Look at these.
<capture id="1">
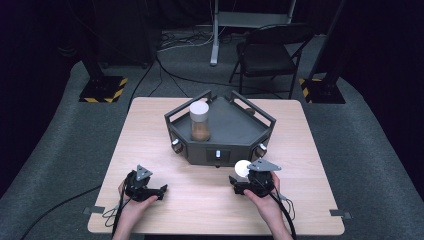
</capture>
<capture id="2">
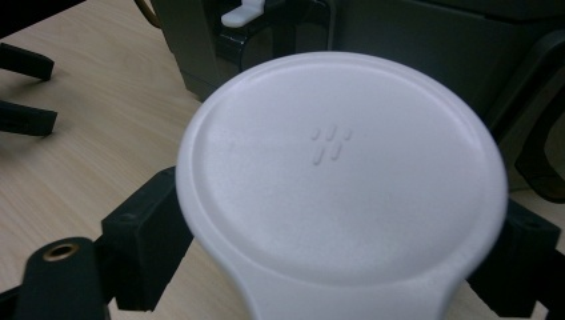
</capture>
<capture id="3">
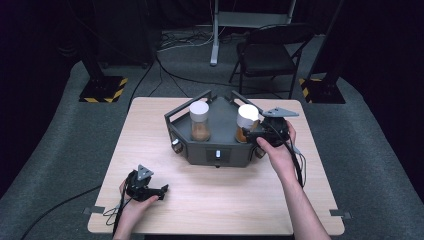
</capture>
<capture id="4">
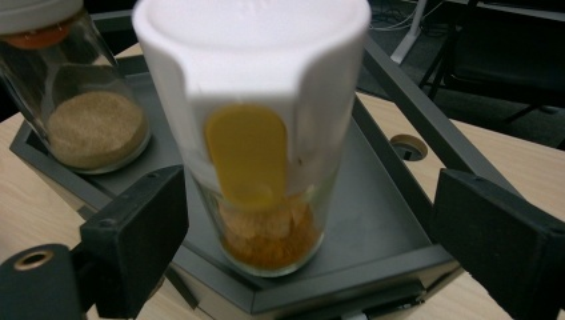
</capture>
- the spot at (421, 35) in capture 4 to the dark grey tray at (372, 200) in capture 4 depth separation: 208.4 centimetres
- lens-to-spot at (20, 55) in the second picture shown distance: 24.9 centimetres
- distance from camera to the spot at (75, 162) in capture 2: 20.8 centimetres
